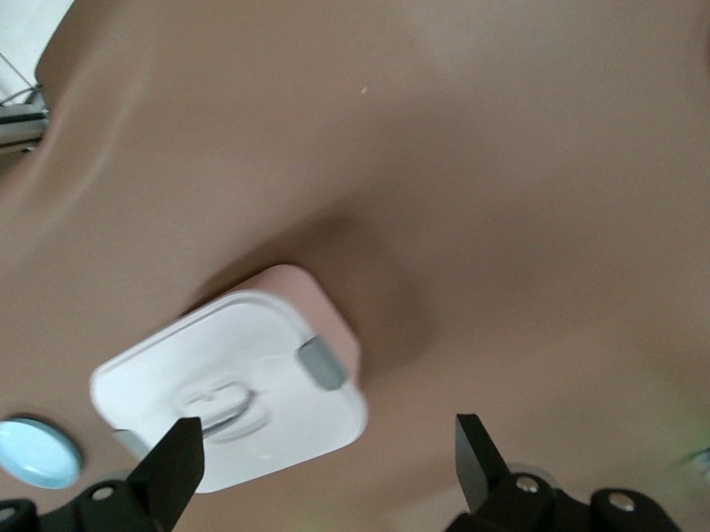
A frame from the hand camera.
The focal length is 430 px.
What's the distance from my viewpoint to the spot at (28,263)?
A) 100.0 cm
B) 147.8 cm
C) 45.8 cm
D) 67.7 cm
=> D) 67.7 cm
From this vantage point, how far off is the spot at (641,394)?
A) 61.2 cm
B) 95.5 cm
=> A) 61.2 cm
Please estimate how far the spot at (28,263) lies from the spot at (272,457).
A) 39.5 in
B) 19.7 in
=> B) 19.7 in
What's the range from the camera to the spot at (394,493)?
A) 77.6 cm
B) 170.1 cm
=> A) 77.6 cm
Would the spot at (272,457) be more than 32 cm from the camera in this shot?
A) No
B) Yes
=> B) Yes
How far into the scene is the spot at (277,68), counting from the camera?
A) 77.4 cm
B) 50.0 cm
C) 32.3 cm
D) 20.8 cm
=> B) 50.0 cm
